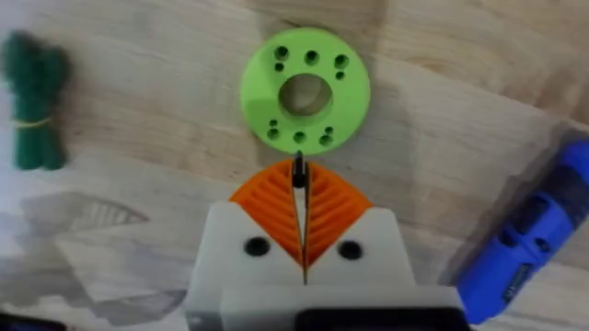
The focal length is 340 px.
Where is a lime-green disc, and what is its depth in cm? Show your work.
Position in the image: (307, 51)
Endpoints: (259, 138), (350, 47)
Size in pixels = sqrt((350 - 259)**2 + (138 - 47)**2) = 129 px
True size ~ 8.7 cm
Depth = focal length * true size / size in pixels = 340 * 8.7 / 129 = 22.9 cm
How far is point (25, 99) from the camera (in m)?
0.22
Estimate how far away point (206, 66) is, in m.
0.23
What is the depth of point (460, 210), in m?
0.31
